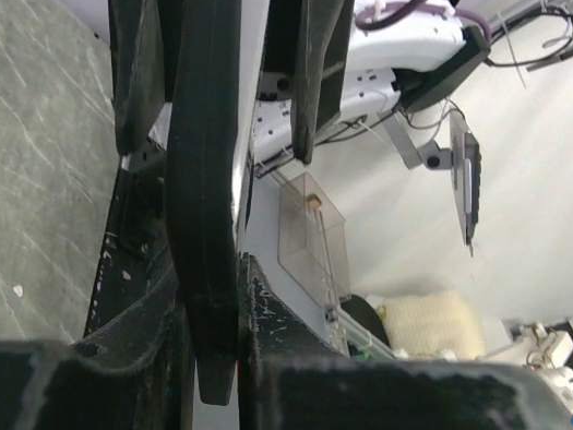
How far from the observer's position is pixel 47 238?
439 millimetres

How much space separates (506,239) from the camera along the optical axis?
1.685 metres

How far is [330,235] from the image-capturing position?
1.067 m

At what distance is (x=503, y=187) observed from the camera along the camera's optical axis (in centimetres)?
143.3

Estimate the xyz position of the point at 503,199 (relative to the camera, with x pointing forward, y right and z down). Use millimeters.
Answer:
(1481, 649, -49)

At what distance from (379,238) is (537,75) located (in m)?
0.641

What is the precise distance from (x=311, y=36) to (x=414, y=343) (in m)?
1.622

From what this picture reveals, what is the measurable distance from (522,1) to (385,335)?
3.957ft

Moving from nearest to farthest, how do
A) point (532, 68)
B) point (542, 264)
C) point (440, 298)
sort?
point (532, 68)
point (440, 298)
point (542, 264)

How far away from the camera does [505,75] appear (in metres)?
1.098

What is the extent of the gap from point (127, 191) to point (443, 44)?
0.382 metres

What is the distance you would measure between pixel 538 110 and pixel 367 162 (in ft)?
1.400

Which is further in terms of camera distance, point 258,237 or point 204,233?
point 258,237

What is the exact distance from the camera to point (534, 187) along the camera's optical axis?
57.47 inches

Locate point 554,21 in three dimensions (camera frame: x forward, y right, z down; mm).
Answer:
(768, 417, -304)

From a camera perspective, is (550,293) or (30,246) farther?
(550,293)

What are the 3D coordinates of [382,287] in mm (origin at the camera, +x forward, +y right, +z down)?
(1819, 355, 272)

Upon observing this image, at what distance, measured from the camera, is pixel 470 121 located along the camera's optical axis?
3.917ft

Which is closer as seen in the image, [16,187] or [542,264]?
[16,187]

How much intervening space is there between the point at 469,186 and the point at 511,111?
59.9 centimetres

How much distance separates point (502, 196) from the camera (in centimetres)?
147.4

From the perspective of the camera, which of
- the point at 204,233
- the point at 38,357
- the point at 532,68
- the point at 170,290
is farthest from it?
the point at 532,68

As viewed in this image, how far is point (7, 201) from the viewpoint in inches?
16.35
